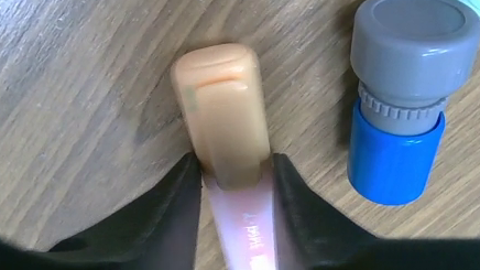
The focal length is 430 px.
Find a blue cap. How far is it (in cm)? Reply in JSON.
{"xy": [390, 165], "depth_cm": 13.3}
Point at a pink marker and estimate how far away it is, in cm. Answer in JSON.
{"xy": [216, 79], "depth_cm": 11.8}
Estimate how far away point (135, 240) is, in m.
0.076
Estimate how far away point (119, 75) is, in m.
0.128
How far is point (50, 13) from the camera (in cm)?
11.4
